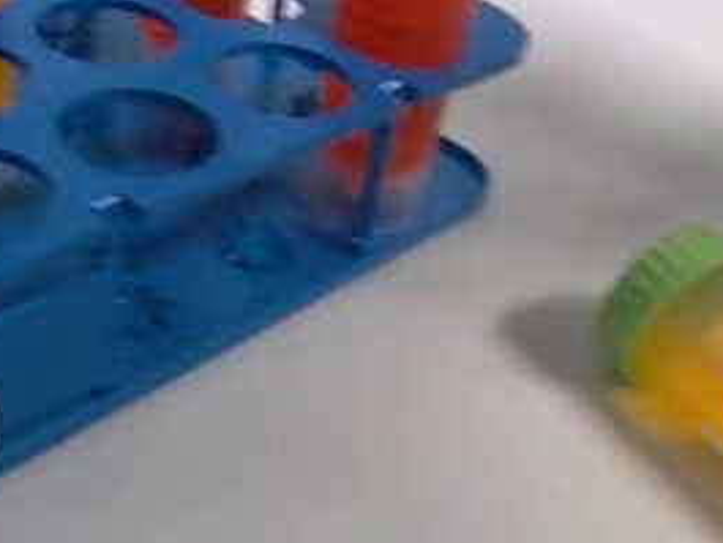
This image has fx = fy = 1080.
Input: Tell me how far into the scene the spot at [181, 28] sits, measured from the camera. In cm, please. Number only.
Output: 22.3
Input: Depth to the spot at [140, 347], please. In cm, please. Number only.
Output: 20.3
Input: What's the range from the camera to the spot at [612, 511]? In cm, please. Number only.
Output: 19.9
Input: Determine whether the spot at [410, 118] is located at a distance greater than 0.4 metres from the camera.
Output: No.
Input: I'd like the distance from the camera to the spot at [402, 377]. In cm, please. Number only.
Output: 21.8
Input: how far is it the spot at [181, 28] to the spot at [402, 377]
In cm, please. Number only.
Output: 8.5
